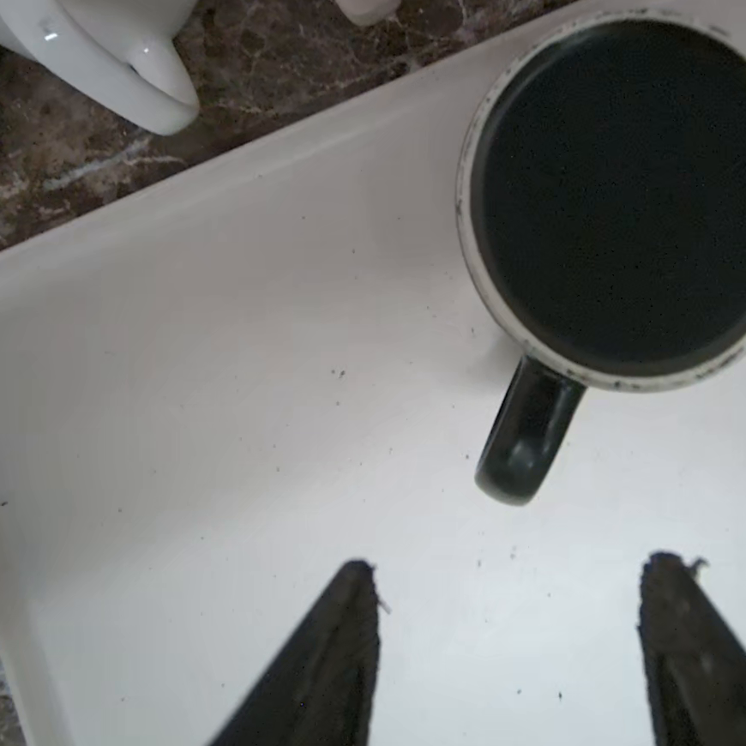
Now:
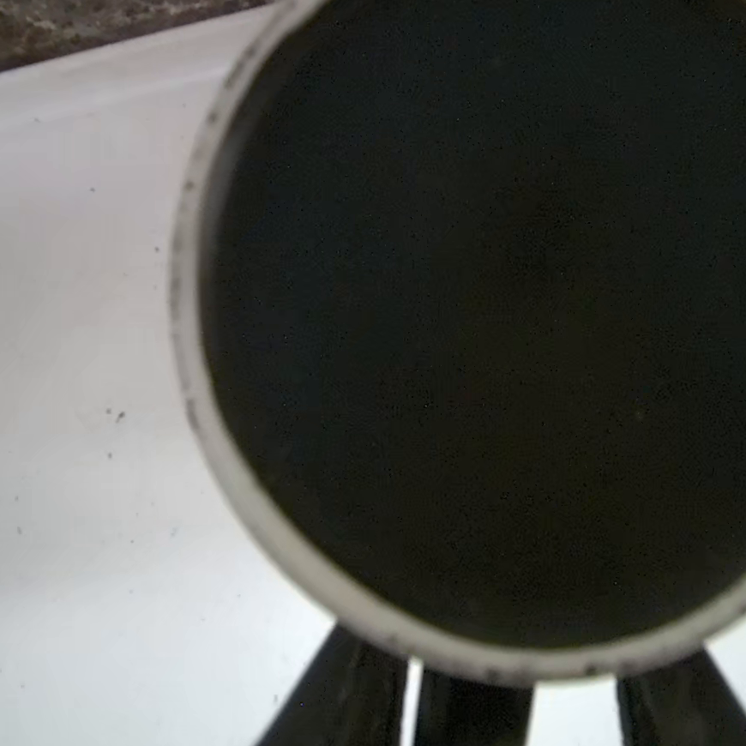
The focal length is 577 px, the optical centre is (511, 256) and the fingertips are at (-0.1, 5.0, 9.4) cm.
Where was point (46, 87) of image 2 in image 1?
[266, 152]
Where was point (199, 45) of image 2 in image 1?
[370, 104]
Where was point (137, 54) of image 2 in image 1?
[333, 117]
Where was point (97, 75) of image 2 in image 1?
[301, 138]
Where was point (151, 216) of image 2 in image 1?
[349, 230]
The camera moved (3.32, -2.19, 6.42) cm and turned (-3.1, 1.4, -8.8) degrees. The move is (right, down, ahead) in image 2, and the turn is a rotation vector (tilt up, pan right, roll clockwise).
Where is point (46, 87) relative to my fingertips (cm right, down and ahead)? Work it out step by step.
In image 1: (266, 152)
Lens distortion: small
With the camera's turn undone = (266, 152) rotated by (3.1, -1.4, 8.8) degrees = (268, 80)
Parallax in x = 268 - 46 = 222 px
Pixels from centre = 268 - 511 = -243 px
Depth = (focal length * move right - pixels from centre * move ahead) / parallax = (577 * 3.32 - (-243) * 6.42) / 222 = (1915.64 - (-1560.06)) / 222 = 3475.7 / 222 = 15.7 cm
Right of the camera ~ -12.7 cm
Down from the camera ~ -4.3 cm
Offset = (right, down, depth) - fingertips = (-12.7, -4.3, 15.7) - (-0.1, 5.0, 9.4) = (-12.6, -9.3, 6.3) cm
Is that point where the fingertips would close? no
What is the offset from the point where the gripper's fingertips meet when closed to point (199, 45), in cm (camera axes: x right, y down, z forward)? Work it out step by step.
In image 1: (370, 104)
Lens distortion: small
With the camera's turn undone = (370, 104) rotated by (3.1, -1.4, 8.8) degrees = (380, 48)
Parallax in x = 380 - 199 = 181 px
Pixels from centre = 380 - 511 = -131 px
Depth = (focal length * move right - pixels from centre * move ahead) / parallax = (577 * 3.32 - (-131) * 6.42) / 181 = (1915.64 - (-841.02)) / 181 = 2756.66 / 181 = 15.2 cm
Right of the camera ~ -8.3 cm
Down from the camera ~ -5.2 cm
Offset = (right, down, depth) - fingertips = (-8.3, -5.2, 15.2) - (-0.1, 5.0, 9.4) = (-8.2, -10.2, 5.8) cm
Is that point where the fingertips would close? no
